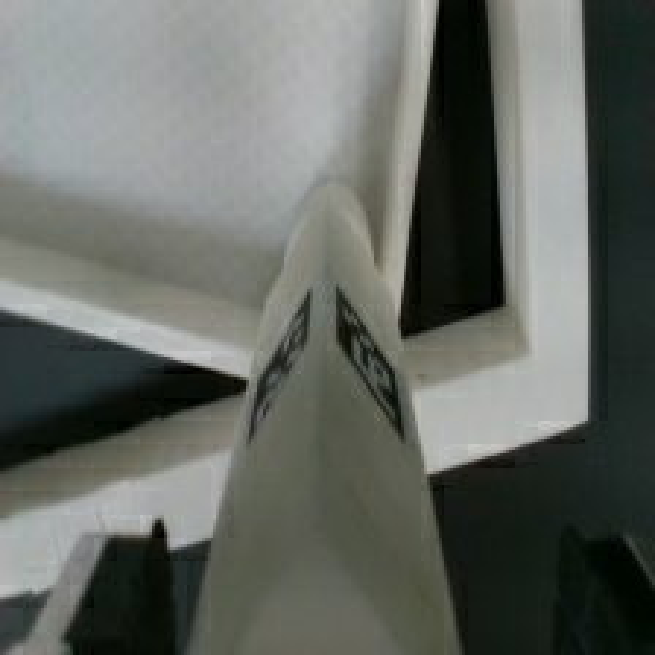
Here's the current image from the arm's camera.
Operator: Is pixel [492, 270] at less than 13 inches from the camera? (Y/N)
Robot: Y
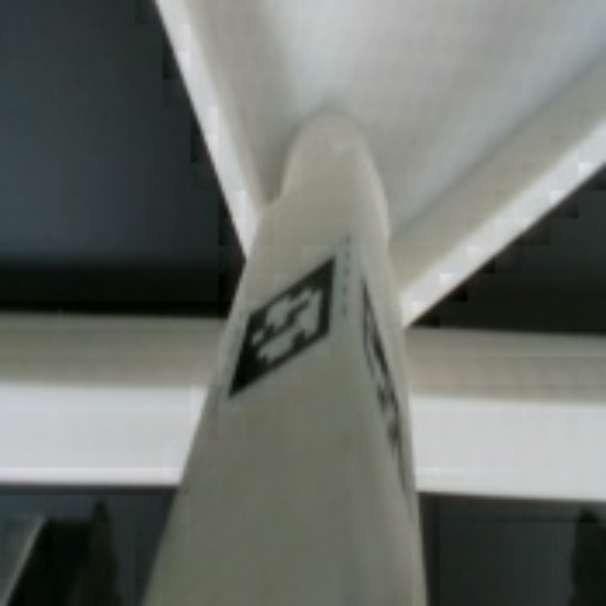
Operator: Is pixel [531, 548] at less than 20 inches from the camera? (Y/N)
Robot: Y
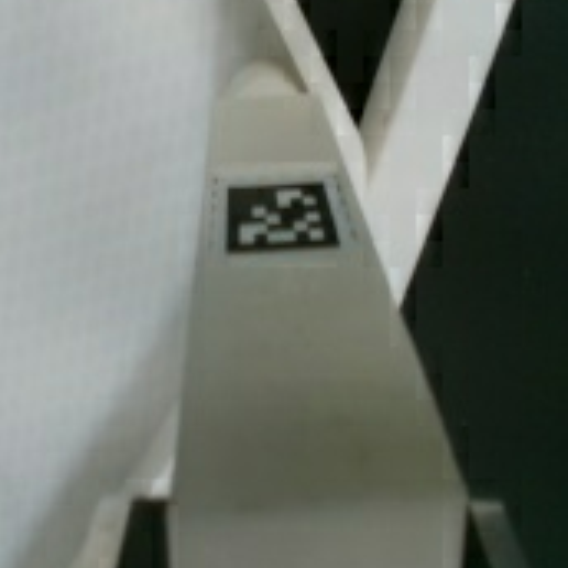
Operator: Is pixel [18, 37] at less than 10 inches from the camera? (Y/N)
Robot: Y
